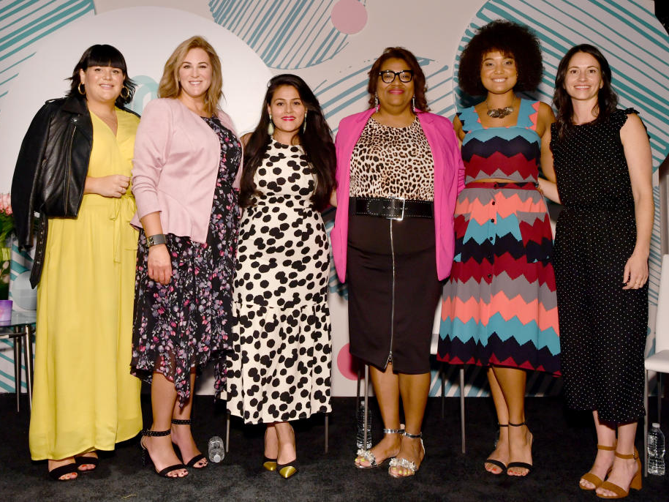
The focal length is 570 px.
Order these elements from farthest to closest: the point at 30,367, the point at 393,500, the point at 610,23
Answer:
1. the point at 610,23
2. the point at 30,367
3. the point at 393,500

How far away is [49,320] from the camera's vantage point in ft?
8.41

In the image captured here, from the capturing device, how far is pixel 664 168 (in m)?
4.14

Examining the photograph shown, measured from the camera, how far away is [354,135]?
110 inches

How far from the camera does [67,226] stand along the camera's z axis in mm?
2557

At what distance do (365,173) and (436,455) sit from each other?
150cm

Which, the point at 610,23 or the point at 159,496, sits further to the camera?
the point at 610,23

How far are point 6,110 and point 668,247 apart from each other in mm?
4634

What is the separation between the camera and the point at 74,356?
101 inches

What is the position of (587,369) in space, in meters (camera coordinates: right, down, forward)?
(1.14, 0.54, 2.57)

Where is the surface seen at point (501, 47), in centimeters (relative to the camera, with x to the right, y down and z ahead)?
(81, -99, 276)

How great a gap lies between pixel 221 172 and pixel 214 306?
625mm

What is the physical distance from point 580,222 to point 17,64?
365 centimetres

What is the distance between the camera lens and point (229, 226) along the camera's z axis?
2659 millimetres

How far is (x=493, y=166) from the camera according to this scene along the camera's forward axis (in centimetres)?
270

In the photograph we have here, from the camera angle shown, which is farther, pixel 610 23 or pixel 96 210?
pixel 610 23

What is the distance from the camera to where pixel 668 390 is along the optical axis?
399 centimetres

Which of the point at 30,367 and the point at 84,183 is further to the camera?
the point at 30,367

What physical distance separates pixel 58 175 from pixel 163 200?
1.58 ft

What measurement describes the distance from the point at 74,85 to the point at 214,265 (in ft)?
3.53

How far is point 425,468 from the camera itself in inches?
109

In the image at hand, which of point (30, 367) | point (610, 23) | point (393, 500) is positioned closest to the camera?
point (393, 500)

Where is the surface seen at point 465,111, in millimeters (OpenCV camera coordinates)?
(668, -711, 2895)
